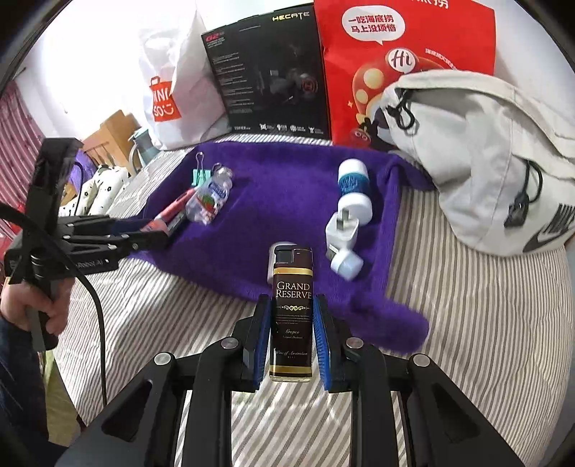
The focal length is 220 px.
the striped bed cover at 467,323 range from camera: 6.0 inches
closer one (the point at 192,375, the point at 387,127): the point at 192,375
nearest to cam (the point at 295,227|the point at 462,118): the point at 462,118
